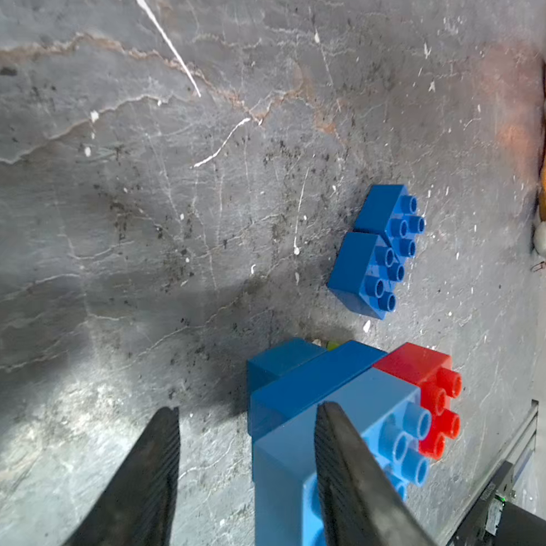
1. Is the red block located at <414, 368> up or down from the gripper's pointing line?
Down
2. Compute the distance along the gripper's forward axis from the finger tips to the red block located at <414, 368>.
~43 mm
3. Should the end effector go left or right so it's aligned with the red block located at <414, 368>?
Right
